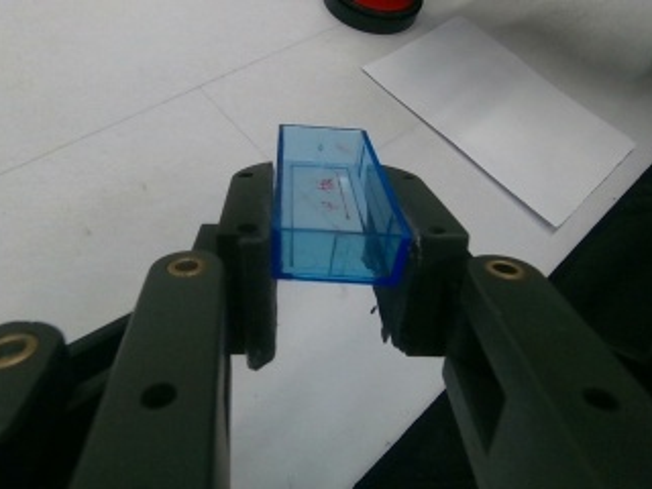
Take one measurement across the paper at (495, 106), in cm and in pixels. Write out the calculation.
Physical span ≈ 14.6 cm
Opposite edges: (415, 42), (596, 187)
Span in pixels = √((596 - 415)² + (187 - 42)²) = 232 px
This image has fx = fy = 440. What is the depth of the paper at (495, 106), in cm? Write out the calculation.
Depth = focal length × physical span / span in pixels = 440 × 14.6 / 232 = 27.7 cm
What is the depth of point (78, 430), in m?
0.064
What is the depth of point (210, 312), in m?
0.069
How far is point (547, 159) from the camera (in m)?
0.262
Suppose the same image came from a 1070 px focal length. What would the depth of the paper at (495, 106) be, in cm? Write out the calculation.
Depth = focal length × physical span / span in pixels = 1070 × 14.6 / 232 = 67.3 cm
